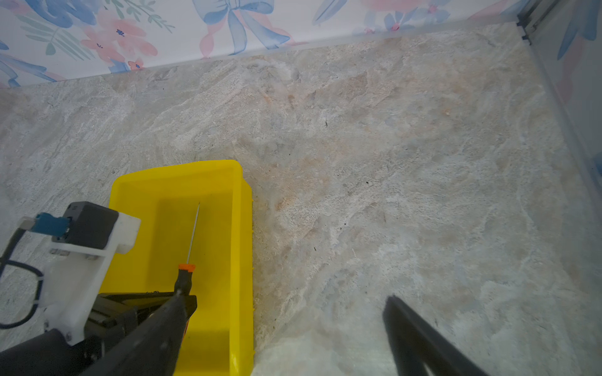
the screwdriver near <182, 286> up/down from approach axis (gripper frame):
down 11.8 centimeters
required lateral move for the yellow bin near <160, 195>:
left
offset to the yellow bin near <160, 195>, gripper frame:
left 19.0 centimeters; down 6.8 centimeters; forward 22.3 centimeters
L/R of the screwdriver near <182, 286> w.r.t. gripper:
left
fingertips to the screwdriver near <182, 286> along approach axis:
10.9 centimeters
